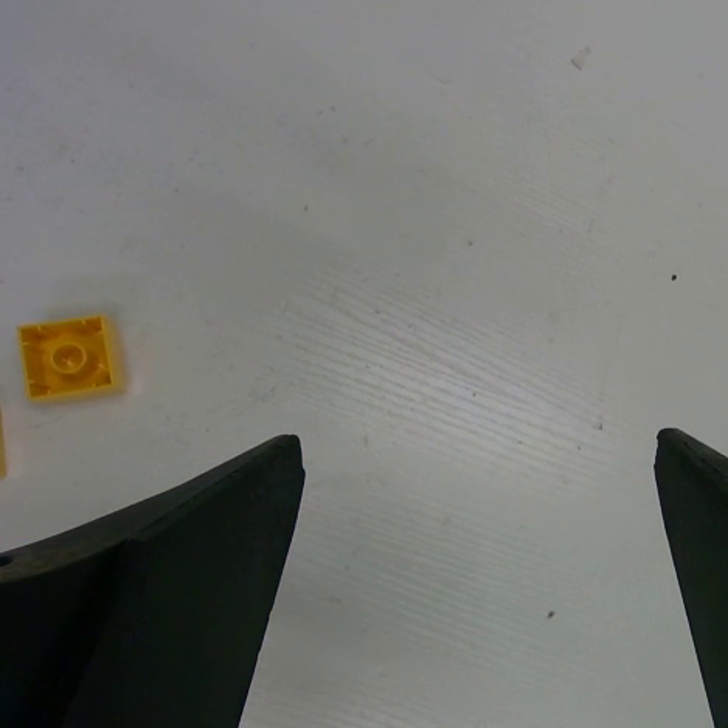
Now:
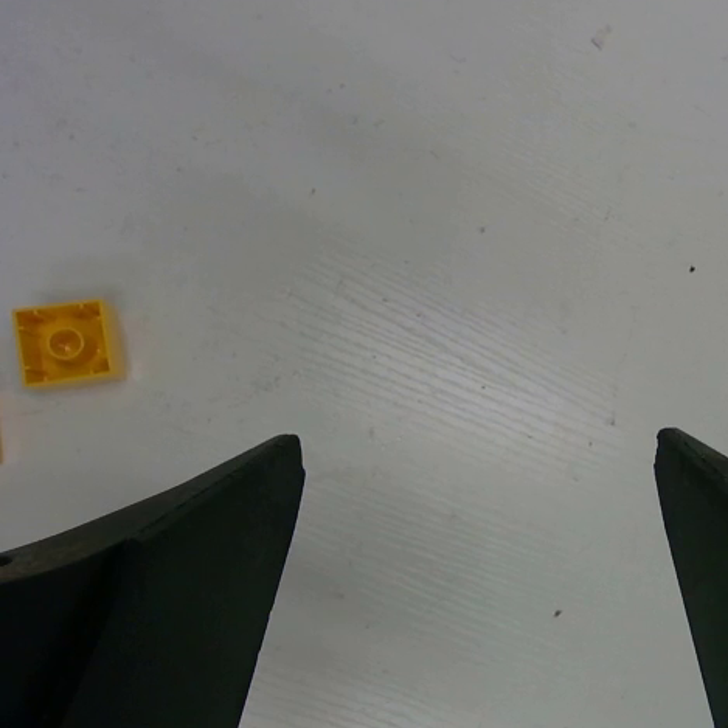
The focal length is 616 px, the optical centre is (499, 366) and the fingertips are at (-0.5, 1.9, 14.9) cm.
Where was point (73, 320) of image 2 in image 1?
[76, 335]
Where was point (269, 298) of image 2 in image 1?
[264, 312]
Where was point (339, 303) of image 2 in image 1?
[332, 315]
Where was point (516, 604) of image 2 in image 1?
[510, 606]
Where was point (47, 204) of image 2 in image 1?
[49, 225]
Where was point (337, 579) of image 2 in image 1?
[334, 585]
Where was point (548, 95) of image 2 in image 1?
[531, 113]
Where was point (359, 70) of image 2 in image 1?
[348, 93]
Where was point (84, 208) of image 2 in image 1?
[85, 229]
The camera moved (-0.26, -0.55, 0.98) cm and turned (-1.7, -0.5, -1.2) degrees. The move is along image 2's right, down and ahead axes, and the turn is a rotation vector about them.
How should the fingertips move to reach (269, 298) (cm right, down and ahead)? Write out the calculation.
In image 1: (264, 312)
Lens distortion: small
Corrected for the turn = (264, 312) rotated by (1.7, 0.5, 1.2) degrees = (271, 289)
Shift in y = 289 − 298 = -9 px, too small to triangulate
Depth ≈ 28.8 cm
Right of the camera = (x − centre x) × depth ÷ focal length = (269 − 499) × 28.8 ÷ 616 = -10.8 cm
Down from the camera = (y − centre y) × depth ÷ focal length = (298 − 366) × 28.8 ÷ 616 = -3.2 cm
From the fingertips = (right, down, depth) − fingertips = (-10.8, -3.2, 28.8) − (-0.5, 1.9, 14.9) = (-10.3, -5.1, 13.9) cm
If I closed now, would that point be between the fingertips? no
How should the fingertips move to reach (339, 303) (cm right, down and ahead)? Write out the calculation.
In image 1: (332, 315)
Lens distortion: small, but there's too little parallax to triangulate reliably
Depth ≈ 29.8 cm
Right of the camera = (x − centre x) × depth ÷ focal length = (339 − 499) × 29.8 ÷ 616 = -7.7 cm
Down from the camera = (y − centre y) × depth ÷ focal length = (303 − 366) × 29.8 ÷ 616 = -3.0 cm
From the fingertips = (right, down, depth) − fingertips = (-7.7, -3.0, 29.8) − (-0.5, 1.9, 14.9) = (-7.2, -4.9, 14.9) cm
If I closed now, would that point be between the fingertips? no
